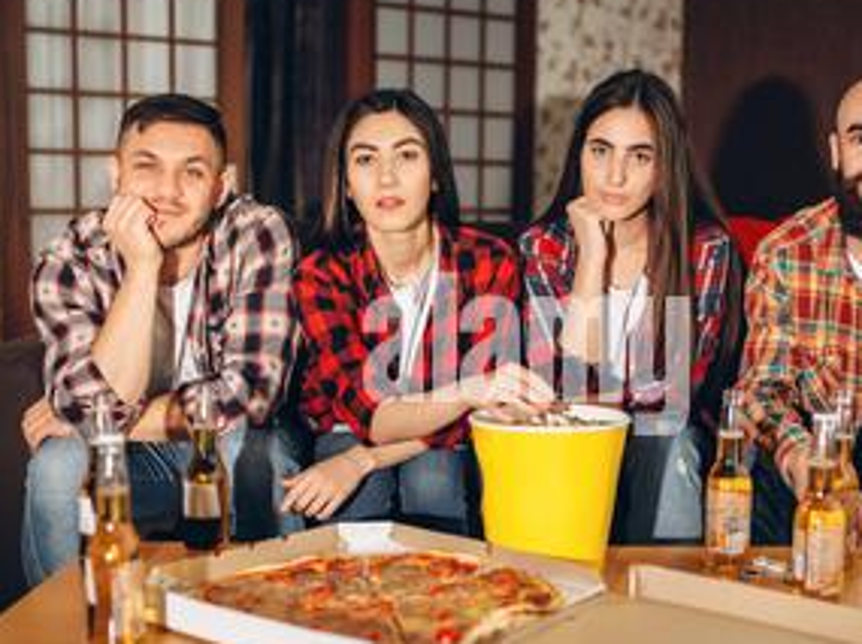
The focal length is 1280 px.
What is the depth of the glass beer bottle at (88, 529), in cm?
119.2
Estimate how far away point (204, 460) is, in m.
1.459
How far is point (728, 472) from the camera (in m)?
1.418
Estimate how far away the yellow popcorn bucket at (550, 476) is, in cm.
143.4
